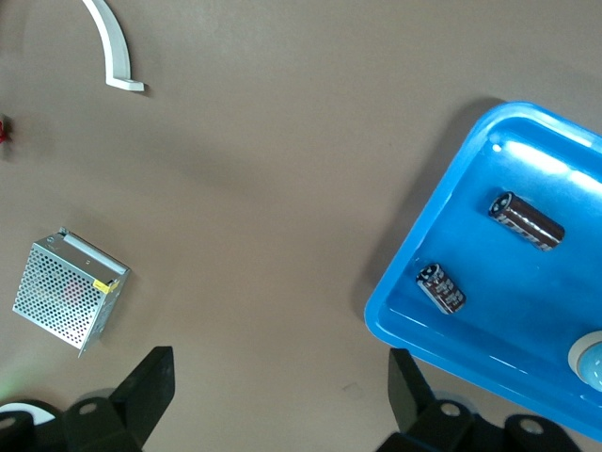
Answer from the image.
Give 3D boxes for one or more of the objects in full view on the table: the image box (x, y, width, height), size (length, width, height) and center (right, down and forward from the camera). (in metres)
- metal power supply: [13, 228, 117, 128]; [0.114, 0.106, 0.040]; [-0.275, 0.077, 0.442] m

